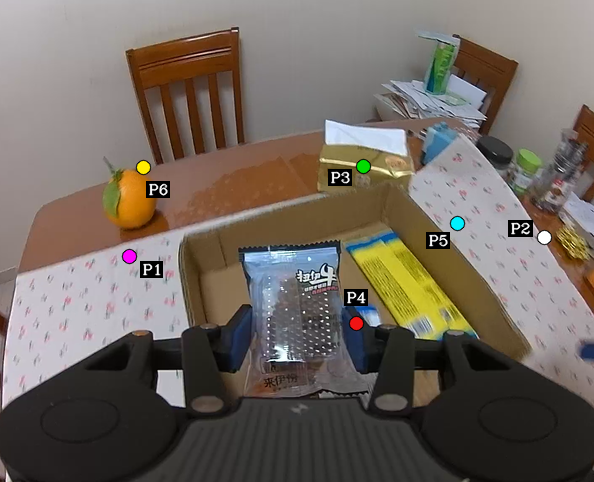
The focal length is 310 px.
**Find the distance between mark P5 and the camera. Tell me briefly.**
Close to 16.3 in.

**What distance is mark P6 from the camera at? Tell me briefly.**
Depth: 44.2 in.

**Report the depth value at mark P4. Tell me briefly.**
4.7 in.

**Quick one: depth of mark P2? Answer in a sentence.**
It's 15.6 in away.

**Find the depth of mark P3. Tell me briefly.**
Somewhere near 15.9 in.

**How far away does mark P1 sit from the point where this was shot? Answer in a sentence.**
That's 14.4 in.

